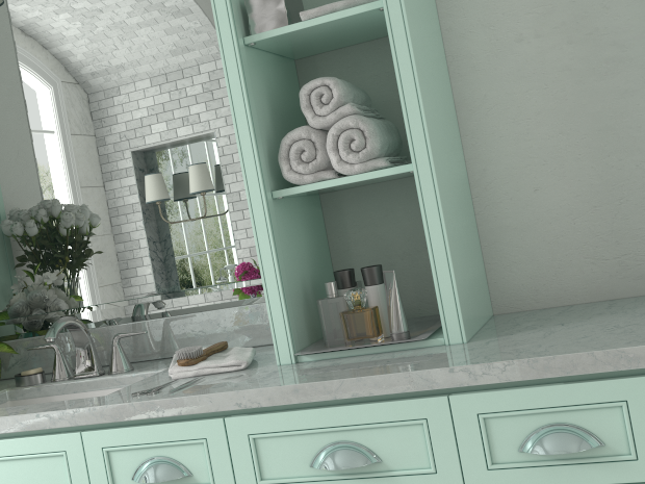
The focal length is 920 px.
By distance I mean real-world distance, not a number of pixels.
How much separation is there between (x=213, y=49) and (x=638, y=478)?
1.75m

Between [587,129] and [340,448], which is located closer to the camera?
[340,448]

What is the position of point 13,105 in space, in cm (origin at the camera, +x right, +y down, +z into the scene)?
(-108, -47, 313)

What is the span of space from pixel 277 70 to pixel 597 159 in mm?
918

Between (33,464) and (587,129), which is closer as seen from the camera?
(33,464)

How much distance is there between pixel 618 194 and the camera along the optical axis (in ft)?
8.34

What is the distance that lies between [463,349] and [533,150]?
0.70m

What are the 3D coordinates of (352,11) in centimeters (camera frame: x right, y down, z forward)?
(7, -58, 232)

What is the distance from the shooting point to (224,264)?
292 cm

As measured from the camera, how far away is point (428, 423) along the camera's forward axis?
2.01 m

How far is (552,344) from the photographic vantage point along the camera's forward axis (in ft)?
6.71

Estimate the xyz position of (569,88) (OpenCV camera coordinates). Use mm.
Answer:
(671, -417, 2559)

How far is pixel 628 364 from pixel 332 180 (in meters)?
0.87

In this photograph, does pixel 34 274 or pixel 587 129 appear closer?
pixel 587 129

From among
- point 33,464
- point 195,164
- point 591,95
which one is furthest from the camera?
point 195,164

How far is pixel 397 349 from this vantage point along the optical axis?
2.32 meters

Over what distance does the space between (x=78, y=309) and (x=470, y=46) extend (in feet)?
5.07

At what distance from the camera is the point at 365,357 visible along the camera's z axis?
231 centimetres

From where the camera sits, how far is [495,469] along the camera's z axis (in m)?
1.97

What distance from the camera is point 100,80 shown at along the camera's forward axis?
119 inches

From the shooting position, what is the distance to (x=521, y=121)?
2605 mm

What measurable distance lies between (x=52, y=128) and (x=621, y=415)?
2.07 metres

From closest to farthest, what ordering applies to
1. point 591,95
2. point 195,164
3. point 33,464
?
1. point 33,464
2. point 591,95
3. point 195,164
